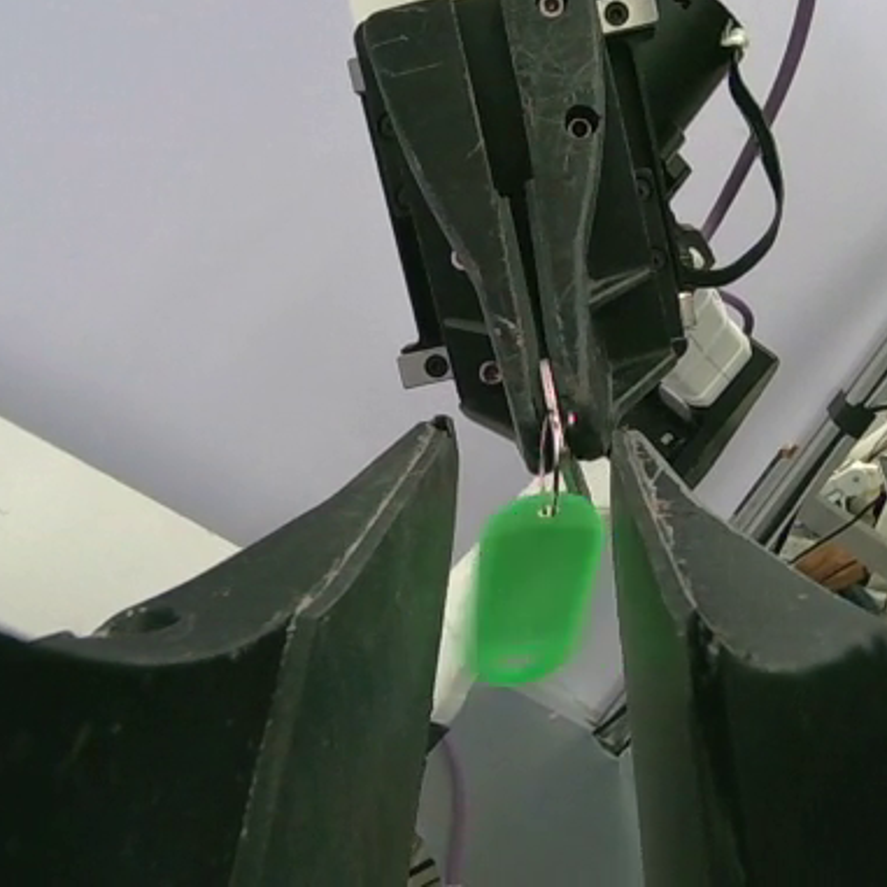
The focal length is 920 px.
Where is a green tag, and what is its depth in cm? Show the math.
Pixel: (541, 548)
Opposite edges: (478, 585), (589, 593)
Span in pixels = √((589 - 478)² + (593 - 585)²) = 111 px
True span ≈ 1.9 cm
Distance = focal length × true span / span in pixels = 920 × 1.9 / 111 = 15.7 cm
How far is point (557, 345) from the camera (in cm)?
16.9
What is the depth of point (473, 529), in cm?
88.8
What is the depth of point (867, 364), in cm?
79.4
